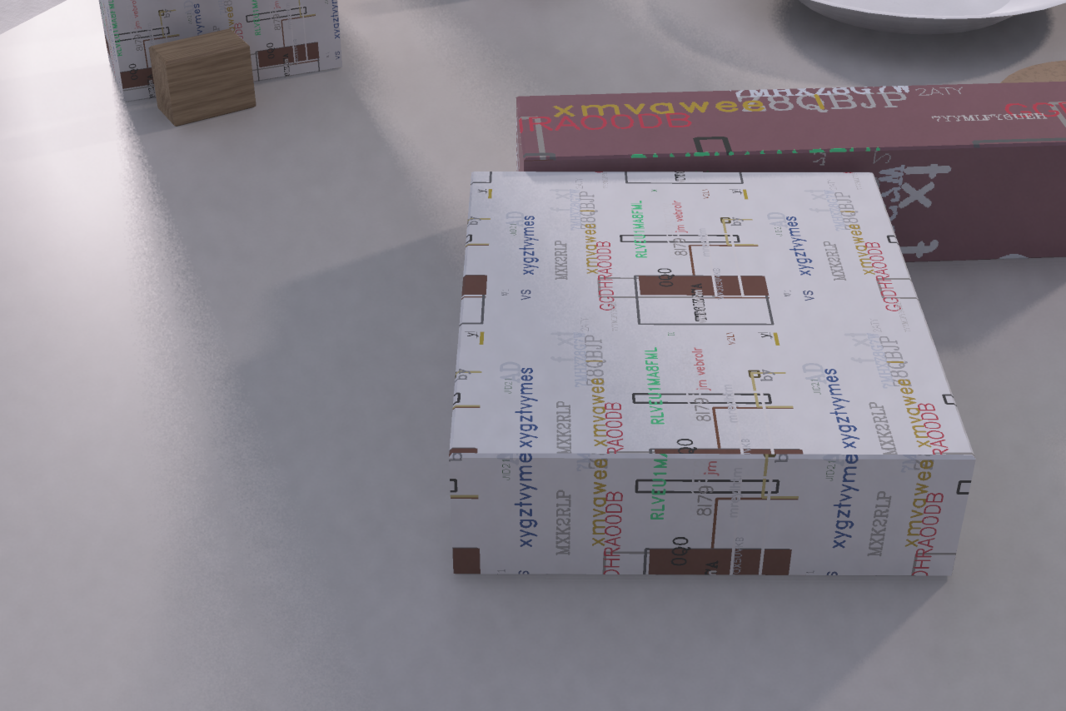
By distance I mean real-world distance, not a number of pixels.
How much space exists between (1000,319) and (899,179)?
0.06 m

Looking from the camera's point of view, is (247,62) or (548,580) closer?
(548,580)

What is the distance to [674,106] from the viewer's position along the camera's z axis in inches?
20.42

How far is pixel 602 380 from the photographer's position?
39.9 centimetres

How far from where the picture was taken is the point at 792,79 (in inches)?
25.05

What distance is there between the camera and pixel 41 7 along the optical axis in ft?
8.53

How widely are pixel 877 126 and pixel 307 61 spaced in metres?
0.25

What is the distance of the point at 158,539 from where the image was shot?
0.41 meters

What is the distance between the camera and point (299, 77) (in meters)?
0.64

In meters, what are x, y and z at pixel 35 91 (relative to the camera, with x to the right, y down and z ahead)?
(-0.200, -0.106, 0.628)

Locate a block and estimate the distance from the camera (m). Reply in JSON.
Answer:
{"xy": [202, 77], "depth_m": 0.596}

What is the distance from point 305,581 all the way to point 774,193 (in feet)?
0.62

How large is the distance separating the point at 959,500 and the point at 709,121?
0.578 feet

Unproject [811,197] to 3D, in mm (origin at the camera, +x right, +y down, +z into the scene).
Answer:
(85, -48, 476)

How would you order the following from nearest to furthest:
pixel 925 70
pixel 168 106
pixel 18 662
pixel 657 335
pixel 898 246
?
pixel 18 662
pixel 657 335
pixel 898 246
pixel 168 106
pixel 925 70

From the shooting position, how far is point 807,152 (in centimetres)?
49.3

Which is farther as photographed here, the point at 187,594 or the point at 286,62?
the point at 286,62

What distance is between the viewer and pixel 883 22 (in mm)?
661
